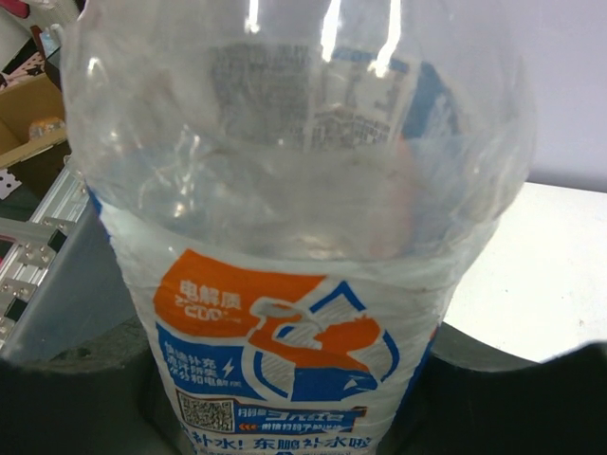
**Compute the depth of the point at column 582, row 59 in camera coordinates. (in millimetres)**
482 mm

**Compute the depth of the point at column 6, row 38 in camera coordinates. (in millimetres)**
2089 mm

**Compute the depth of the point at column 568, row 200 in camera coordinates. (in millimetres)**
644 mm

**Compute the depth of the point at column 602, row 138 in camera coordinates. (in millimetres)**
570 mm

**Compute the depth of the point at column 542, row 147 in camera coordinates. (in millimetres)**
606 mm

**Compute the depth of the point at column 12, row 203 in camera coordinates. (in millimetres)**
1724 mm

